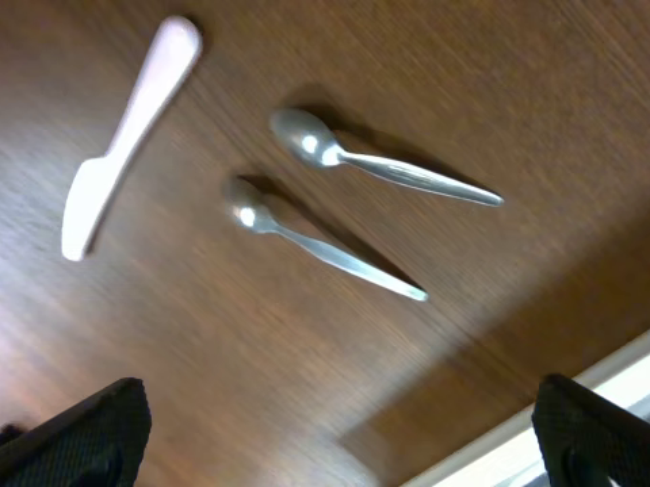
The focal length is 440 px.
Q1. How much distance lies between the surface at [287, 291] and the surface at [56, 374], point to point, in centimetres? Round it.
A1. 21cm.

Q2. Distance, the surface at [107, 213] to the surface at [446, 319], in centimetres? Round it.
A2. 23cm.

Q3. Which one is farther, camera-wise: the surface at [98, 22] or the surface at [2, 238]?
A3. The surface at [2, 238].

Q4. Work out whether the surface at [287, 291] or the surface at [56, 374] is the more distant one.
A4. The surface at [56, 374].

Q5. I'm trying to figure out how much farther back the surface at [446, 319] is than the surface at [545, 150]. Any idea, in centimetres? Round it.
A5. 4cm.

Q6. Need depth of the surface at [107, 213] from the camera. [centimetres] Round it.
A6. 29cm.

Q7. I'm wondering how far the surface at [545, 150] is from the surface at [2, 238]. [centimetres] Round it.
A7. 36cm.

